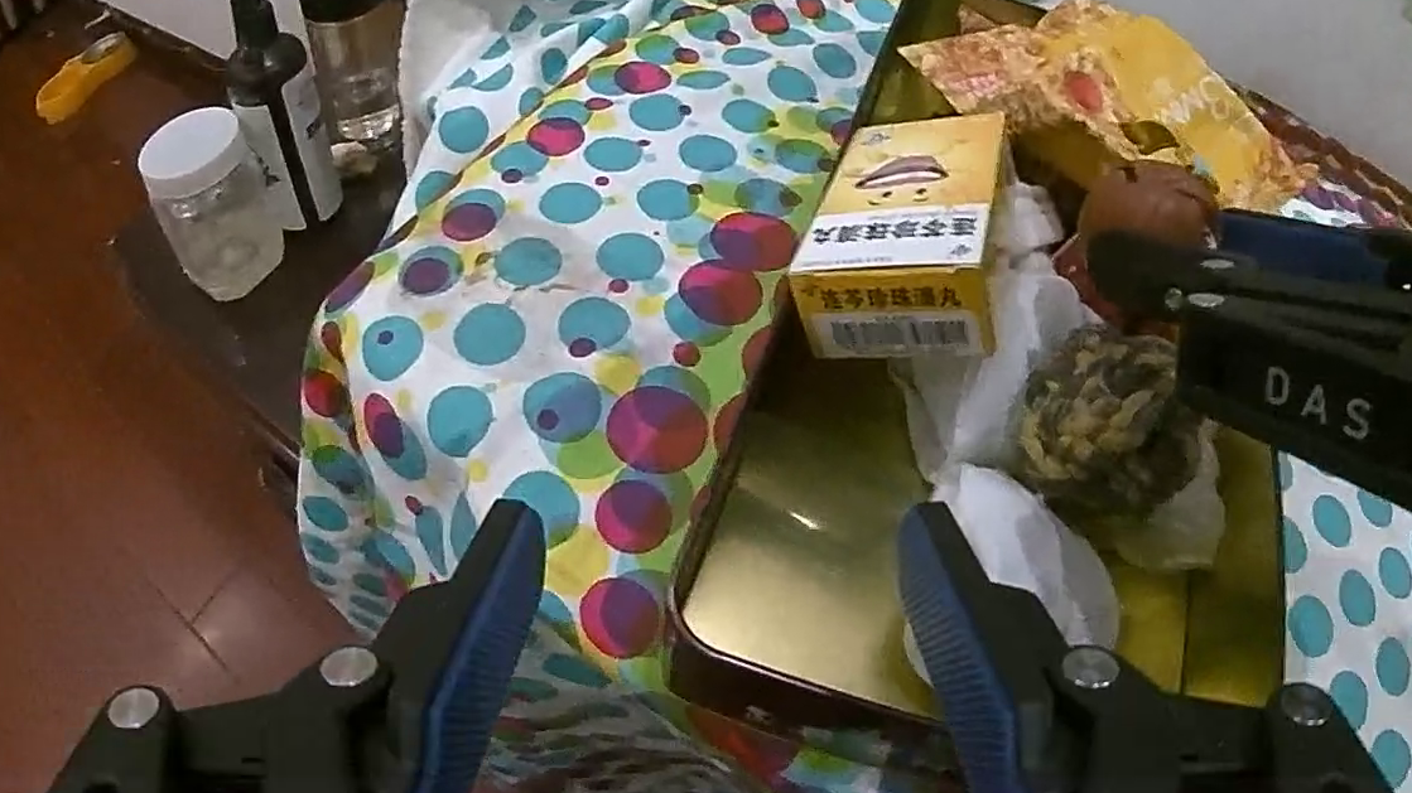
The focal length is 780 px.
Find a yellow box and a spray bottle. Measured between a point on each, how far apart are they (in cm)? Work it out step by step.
Yellow box: pixel (888, 275), depth ≈ 18.9 cm
Spray bottle: pixel (271, 87), depth ≈ 38.6 cm
Offset across the image ≈ 32.5 cm
Depth offset = 38.6 − 18.9 = 19.7 cm
Total distance = √(offset across the image² + depth offset²) = √(32.5² + 19.7²) = 38.0 cm
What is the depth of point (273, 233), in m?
0.448
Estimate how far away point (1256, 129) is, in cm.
24.7
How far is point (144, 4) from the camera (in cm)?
133.6
